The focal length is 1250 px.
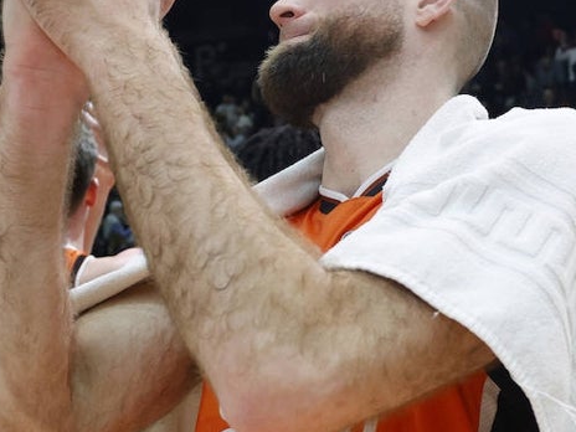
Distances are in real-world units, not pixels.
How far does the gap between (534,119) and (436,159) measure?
0.13m

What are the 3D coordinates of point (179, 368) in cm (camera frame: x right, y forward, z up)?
(-15, 169, -21)

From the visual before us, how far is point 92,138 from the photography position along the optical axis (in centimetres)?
352

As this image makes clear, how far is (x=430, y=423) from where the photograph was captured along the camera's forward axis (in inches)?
58.4

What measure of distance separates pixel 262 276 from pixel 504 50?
50.2 ft

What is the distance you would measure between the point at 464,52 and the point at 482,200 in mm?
557

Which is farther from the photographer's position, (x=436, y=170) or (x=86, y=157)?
(x=86, y=157)

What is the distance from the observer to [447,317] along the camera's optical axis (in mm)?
1253

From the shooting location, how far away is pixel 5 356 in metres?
1.56

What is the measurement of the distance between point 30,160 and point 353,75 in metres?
0.48

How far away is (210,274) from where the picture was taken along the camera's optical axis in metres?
1.26

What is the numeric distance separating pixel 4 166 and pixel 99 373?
0.30 meters

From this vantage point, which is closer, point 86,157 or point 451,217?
point 451,217

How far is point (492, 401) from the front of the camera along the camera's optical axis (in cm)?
148

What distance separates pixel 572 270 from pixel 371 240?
8.6 inches

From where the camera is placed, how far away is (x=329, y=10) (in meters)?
1.79

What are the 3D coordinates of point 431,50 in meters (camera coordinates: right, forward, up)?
(0.20, 1.80, 0.24)

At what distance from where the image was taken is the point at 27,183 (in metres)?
1.58

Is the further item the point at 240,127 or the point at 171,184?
the point at 240,127

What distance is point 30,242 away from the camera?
1.58 metres

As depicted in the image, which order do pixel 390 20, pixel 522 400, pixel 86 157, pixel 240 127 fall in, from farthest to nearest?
pixel 240 127, pixel 86 157, pixel 390 20, pixel 522 400

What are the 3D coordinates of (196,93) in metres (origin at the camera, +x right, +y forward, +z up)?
(-0.10, 1.43, 0.14)

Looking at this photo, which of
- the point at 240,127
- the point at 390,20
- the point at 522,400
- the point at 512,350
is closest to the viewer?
the point at 512,350
